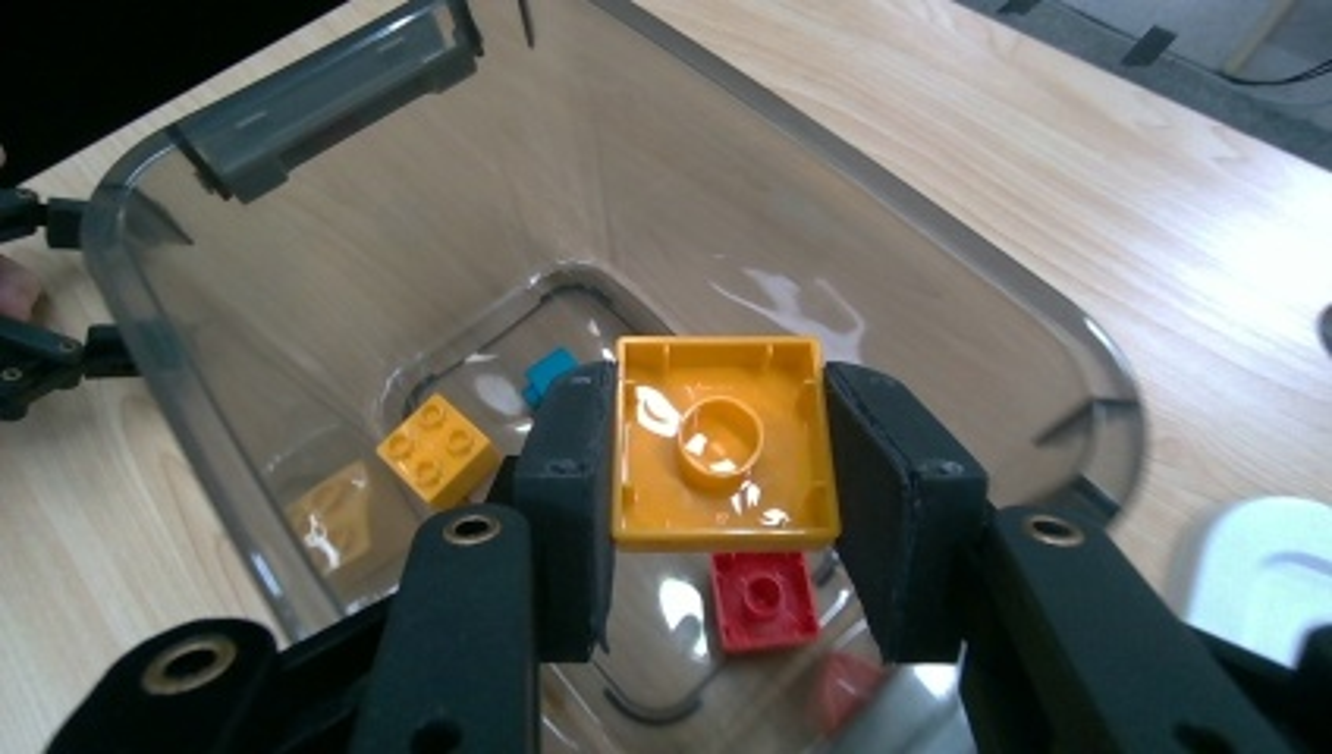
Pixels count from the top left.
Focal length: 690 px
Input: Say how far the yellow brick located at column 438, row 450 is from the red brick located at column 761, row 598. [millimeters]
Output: 128 millimetres
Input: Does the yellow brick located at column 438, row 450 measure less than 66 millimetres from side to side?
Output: yep
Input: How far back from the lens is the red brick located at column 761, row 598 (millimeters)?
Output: 227 millimetres
